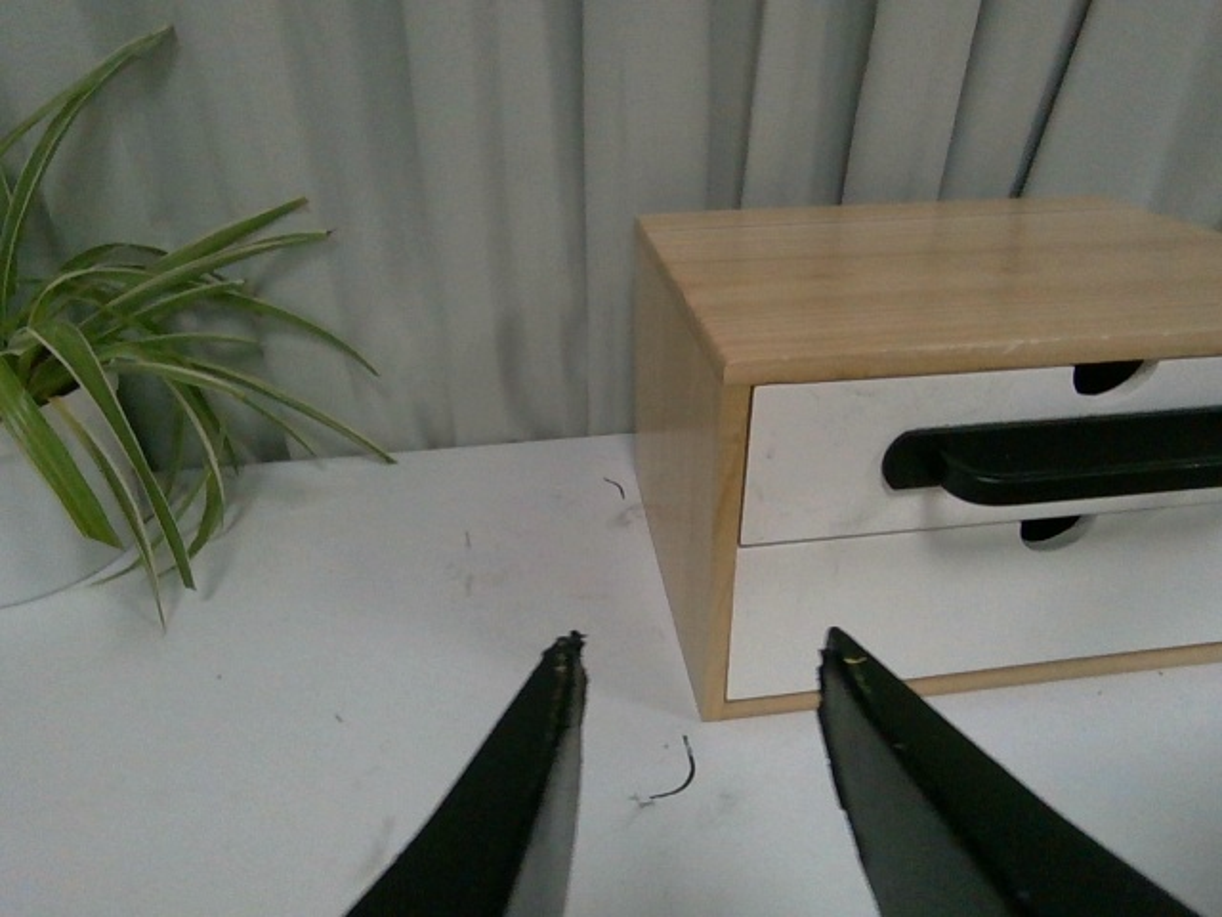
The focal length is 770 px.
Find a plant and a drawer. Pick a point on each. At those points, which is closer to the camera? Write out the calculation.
Plant: at (111, 329), depth ≈ 49.7 cm
Drawer: at (944, 600), depth ≈ 37.5 cm
Comparison: 37.5 < 49.7
Closer: drawer
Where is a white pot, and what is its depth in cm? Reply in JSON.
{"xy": [48, 554], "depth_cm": 47.7}
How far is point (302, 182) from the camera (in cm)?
52.9
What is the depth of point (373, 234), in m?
0.554
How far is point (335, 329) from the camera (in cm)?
58.5
